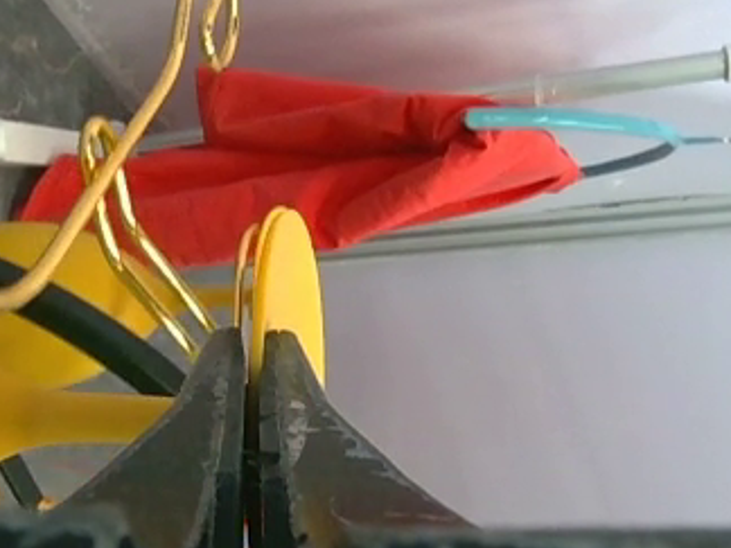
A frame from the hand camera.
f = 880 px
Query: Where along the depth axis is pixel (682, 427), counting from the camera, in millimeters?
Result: That's 962 mm.
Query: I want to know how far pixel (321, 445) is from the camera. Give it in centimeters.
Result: Close to 9.4 cm.
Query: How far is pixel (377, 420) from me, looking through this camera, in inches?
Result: Approximately 40.5 in.
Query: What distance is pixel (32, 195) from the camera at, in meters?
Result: 0.614 m.
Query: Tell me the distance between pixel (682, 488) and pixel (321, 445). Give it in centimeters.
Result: I'd say 93.0 cm.
